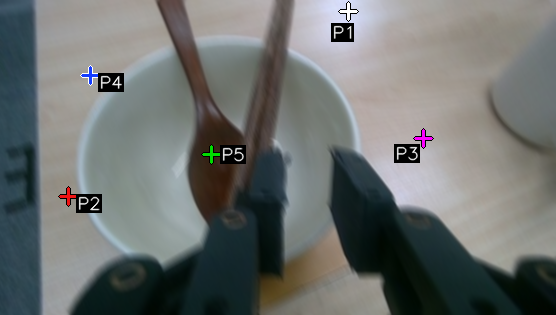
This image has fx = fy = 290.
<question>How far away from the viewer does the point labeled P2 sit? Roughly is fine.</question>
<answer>approx. 0.18m</answer>
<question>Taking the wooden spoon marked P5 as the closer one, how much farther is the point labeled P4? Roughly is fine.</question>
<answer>approx. 0.08m</answer>
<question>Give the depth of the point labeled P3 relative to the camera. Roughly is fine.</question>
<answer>approx. 0.21m</answer>
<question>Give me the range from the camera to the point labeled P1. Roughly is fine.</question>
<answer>approx. 0.28m</answer>
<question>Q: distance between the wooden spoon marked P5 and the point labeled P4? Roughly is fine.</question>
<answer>approx. 0.15m</answer>
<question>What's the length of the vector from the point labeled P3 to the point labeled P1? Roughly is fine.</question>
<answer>approx. 0.15m</answer>
